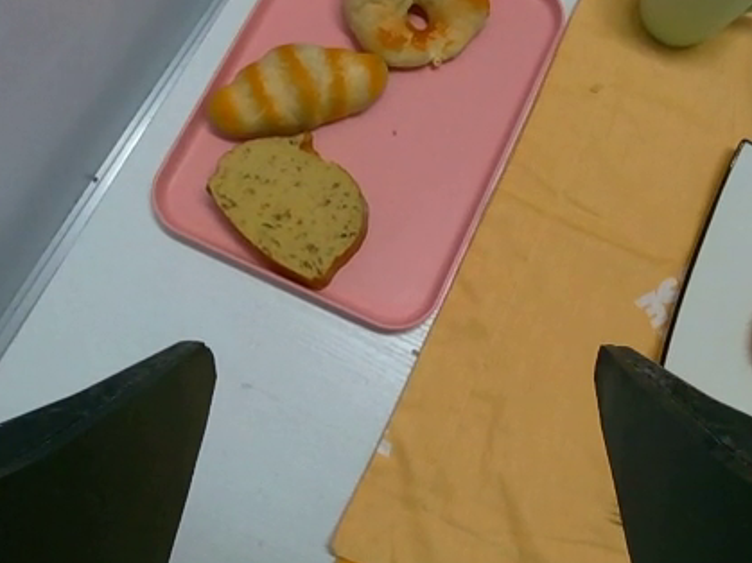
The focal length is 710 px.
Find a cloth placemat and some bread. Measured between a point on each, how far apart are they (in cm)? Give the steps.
Cloth placemat: at (481, 511), depth ≈ 47.9 cm
Bread: at (293, 203), depth ≈ 48.9 cm
Difference in the image plane ≈ 24.8 cm
Depth difference = 48.9 − 47.9 = 1.0 cm
Distance = √(difference in the image plane² + depth difference²) = √(24.8² + 1.0²) = 24.8 cm
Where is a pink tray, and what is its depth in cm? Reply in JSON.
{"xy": [426, 153], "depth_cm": 53.1}
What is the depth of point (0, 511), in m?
0.078
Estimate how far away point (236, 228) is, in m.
0.487
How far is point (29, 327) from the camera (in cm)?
48.0
